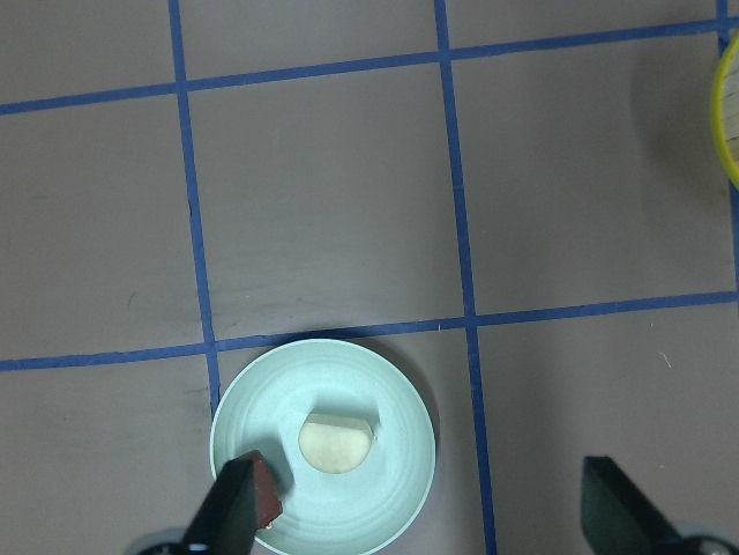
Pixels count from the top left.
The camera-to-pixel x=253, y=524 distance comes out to 14.7 centimeters.
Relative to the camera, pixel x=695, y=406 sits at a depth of 48.1 centimeters.
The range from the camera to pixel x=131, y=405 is 50.5 centimeters.
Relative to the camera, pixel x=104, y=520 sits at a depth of 51.0 centimeters.
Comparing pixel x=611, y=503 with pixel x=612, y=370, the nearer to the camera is pixel x=611, y=503.
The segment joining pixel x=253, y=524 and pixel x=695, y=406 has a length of 46.8 centimeters.
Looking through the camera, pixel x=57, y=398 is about 50.8 centimeters away.
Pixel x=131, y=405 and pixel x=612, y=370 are 44.8 centimeters apart.
